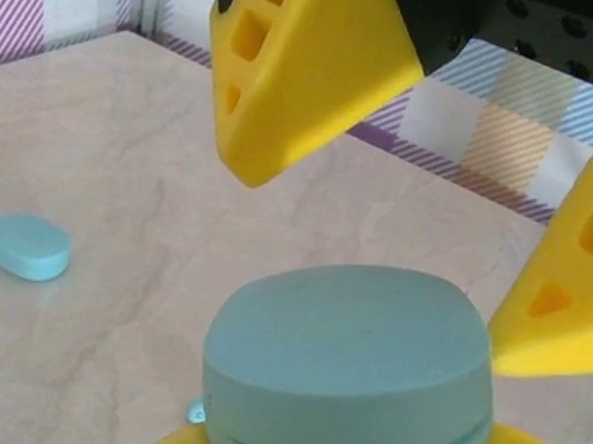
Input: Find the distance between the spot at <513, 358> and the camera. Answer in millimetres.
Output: ~93 mm
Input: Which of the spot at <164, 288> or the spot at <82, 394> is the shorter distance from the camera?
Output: the spot at <82, 394>
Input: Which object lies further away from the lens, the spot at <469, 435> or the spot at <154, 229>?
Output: the spot at <154, 229>
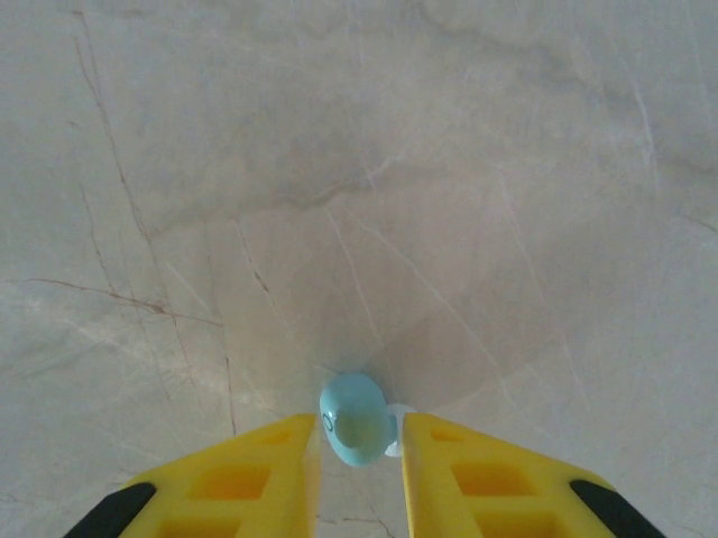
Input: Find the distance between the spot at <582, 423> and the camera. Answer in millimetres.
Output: ~119 mm
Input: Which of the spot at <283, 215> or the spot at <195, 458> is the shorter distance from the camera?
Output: the spot at <195, 458>
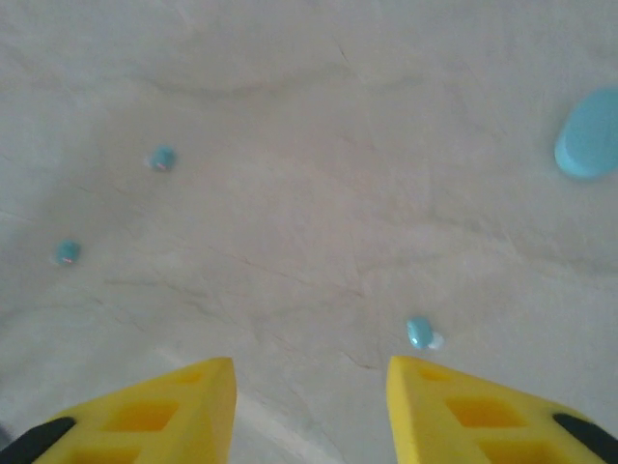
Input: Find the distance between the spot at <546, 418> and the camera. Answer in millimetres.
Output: ~61 mm
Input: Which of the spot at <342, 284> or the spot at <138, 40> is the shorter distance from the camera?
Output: the spot at <342, 284>
